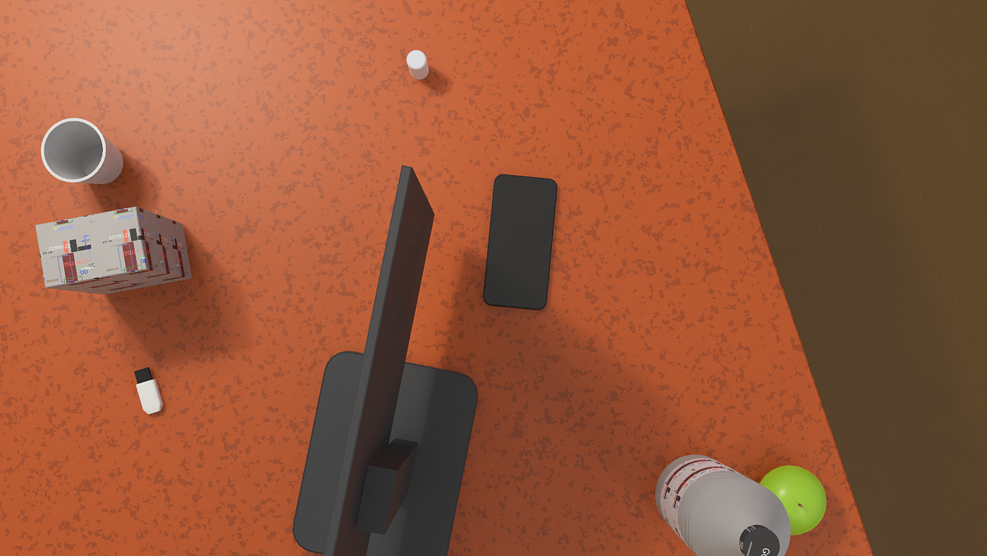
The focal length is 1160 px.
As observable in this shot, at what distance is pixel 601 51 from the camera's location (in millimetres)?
1284

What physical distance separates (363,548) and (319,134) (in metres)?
0.453

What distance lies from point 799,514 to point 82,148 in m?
0.859

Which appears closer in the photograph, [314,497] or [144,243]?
[144,243]

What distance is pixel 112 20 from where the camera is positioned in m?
1.286

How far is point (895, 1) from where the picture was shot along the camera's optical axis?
2187mm

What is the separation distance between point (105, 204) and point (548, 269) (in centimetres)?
49.4

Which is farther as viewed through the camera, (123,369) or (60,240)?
(123,369)

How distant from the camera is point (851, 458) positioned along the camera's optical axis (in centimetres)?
214.1

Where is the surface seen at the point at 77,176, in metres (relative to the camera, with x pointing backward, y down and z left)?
(-1.243, -0.109, 0.447)

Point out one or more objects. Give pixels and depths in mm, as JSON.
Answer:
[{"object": "cylinder", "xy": [417, 64], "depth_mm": 1232}, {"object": "phone", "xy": [520, 242], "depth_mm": 1265}]

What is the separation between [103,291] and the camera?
1.232 metres

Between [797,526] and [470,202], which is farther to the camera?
[470,202]

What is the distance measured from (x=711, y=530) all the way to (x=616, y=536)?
10.53 inches

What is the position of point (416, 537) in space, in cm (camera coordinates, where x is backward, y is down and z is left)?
(-124.6, 27.9, 8.3)

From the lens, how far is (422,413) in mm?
1253

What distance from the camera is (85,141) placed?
4.122 feet

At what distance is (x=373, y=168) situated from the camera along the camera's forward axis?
4.191 ft
